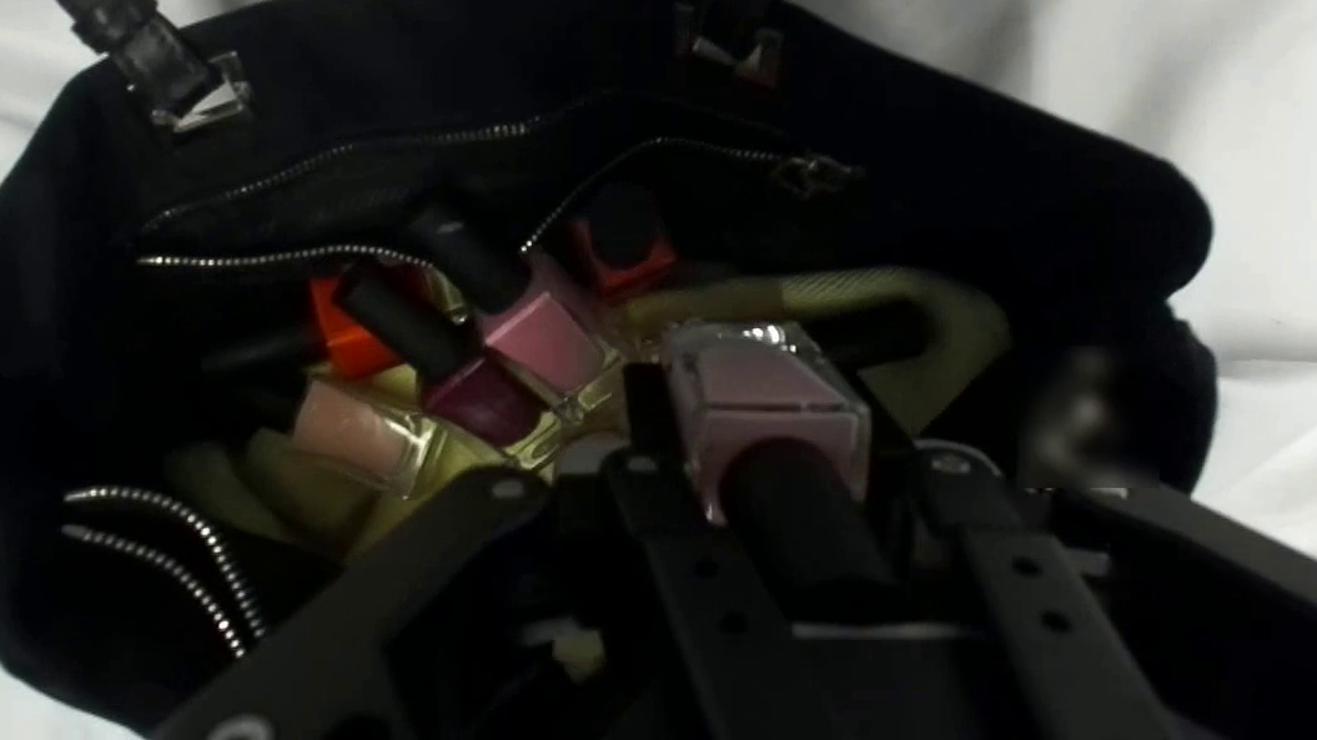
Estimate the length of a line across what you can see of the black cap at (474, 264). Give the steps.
True size ≈ 3.5 cm
Endpoints: (415, 216), (518, 299)
Size in the image = √((518 − 415)² + (299 − 216)²) = 132 px
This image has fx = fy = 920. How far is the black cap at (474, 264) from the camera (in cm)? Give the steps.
Depth = focal length × true size / size in the image = 920 × 3.5 / 132 = 24.4 cm
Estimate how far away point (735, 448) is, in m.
0.142
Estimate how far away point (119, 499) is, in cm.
19.9
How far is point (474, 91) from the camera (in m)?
0.229
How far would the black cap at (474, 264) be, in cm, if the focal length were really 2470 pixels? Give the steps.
Depth = focal length × true size / size in the image = 2470 × 3.5 / 132 = 65.5 cm
